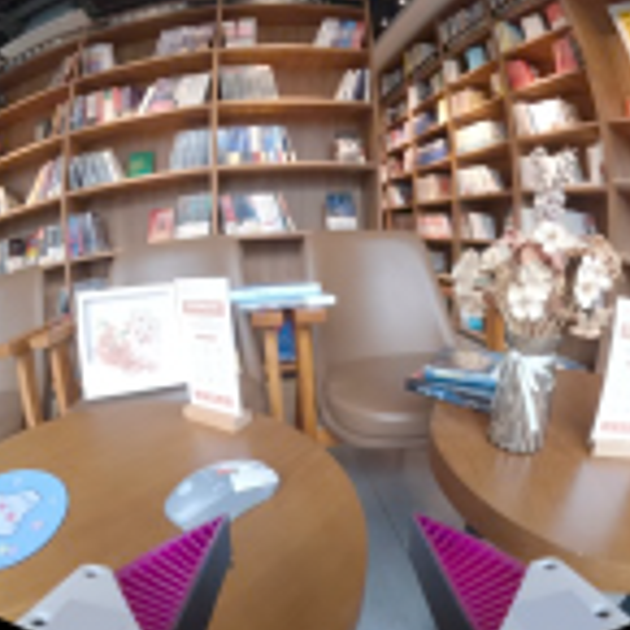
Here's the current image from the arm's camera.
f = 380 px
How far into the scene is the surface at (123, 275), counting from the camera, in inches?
Close to 43.2 inches.

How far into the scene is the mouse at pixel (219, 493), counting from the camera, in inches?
Close to 12.9 inches.

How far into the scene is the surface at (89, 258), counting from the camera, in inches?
Close to 72.2 inches.

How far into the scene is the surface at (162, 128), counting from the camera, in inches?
Close to 74.5 inches.

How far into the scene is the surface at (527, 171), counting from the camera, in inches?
Close to 79.5 inches.

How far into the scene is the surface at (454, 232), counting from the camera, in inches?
Close to 123.3 inches.

